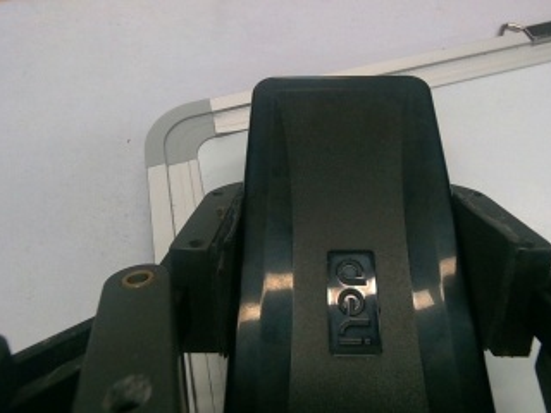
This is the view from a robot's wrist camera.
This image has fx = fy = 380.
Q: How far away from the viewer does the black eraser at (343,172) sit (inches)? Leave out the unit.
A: 3.5
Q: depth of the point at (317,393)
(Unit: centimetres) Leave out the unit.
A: 6.7
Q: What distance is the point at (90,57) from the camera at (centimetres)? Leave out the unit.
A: 17.9
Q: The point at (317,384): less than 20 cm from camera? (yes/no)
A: Yes.
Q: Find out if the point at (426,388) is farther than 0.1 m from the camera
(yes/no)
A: No.
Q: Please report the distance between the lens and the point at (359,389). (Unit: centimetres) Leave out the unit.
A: 6.6
